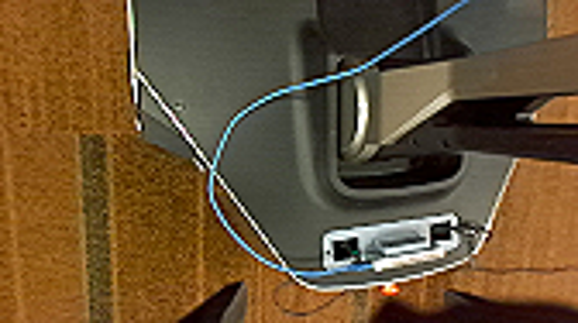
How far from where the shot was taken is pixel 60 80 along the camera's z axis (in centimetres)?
59.5

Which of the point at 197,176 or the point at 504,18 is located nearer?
the point at 504,18

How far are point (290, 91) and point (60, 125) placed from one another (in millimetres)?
497

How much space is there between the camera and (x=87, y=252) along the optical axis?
25.47 inches

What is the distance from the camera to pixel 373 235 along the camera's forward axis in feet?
1.40

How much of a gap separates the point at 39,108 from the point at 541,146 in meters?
0.75

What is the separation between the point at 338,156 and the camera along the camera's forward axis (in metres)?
0.39

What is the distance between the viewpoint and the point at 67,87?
23.59 inches

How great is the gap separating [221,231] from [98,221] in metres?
0.25

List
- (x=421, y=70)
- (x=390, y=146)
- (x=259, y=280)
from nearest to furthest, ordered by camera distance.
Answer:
(x=421, y=70) < (x=390, y=146) < (x=259, y=280)

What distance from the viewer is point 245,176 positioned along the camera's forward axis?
0.39m

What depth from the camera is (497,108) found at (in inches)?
10.14

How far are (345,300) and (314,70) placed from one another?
668 mm

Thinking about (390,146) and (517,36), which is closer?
(390,146)

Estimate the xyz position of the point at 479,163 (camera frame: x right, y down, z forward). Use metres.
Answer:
(0.295, 0.003, 0.481)

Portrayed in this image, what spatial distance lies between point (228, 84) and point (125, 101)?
1.178 ft

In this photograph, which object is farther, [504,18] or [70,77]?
[70,77]

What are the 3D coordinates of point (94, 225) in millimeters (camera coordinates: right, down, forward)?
(-401, 131, 643)

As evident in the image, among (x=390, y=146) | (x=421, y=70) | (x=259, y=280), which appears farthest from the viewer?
(x=259, y=280)

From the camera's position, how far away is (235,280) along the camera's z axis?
29.06 inches

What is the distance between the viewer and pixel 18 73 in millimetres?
577

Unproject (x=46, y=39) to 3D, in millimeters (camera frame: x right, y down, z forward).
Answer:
(-451, -228, 580)

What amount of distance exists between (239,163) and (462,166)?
0.32 meters
